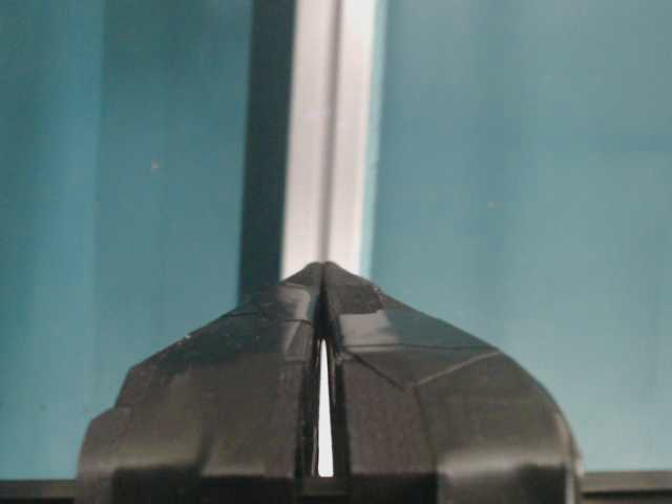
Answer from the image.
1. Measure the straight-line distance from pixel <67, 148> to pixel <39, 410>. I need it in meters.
about 0.127 meters
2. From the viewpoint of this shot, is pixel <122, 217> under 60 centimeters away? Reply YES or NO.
YES
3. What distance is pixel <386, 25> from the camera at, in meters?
about 0.324 meters
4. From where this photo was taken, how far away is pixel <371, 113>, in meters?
about 0.326 meters
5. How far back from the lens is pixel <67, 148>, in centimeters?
about 31.4 centimeters
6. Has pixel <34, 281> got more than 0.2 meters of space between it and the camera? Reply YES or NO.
YES
